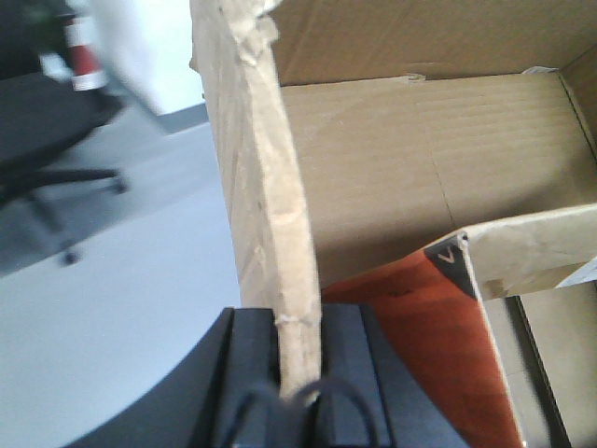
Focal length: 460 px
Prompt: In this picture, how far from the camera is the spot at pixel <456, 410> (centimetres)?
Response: 19.4 centimetres.

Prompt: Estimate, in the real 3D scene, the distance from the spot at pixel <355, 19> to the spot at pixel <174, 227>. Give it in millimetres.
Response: 1068 millimetres.

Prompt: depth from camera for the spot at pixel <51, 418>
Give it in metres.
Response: 1.024 metres.

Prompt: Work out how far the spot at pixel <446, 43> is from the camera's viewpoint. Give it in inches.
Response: 12.0 inches.

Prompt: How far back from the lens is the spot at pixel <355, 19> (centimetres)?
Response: 26.1 centimetres.

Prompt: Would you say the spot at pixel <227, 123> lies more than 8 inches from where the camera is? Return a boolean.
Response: False

